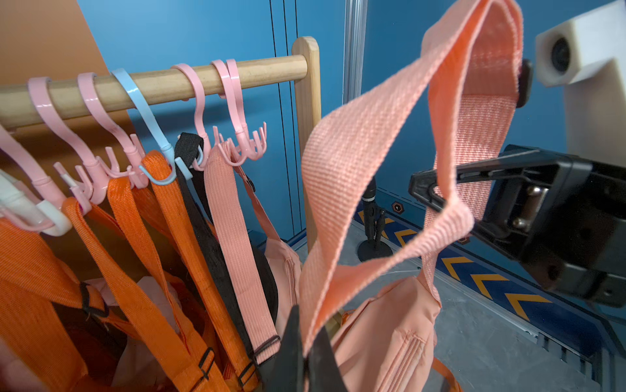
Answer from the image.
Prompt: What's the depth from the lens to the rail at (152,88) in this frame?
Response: The z-distance from the camera to the rail at (152,88) is 8.2 inches.

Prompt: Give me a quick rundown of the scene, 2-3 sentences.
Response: Bags with orange, pink and black straps hang from plastic hooks on a wooden rack at the left. On the right, a black robot gripper is by the raised strap of a pink bag. Behind them are blue walls and a grey floor.

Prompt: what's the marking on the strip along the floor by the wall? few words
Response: Yellow chevrons on dark blue

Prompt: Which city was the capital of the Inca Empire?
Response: The capital of the Inca Empire was Cusco.

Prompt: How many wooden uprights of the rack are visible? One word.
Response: One

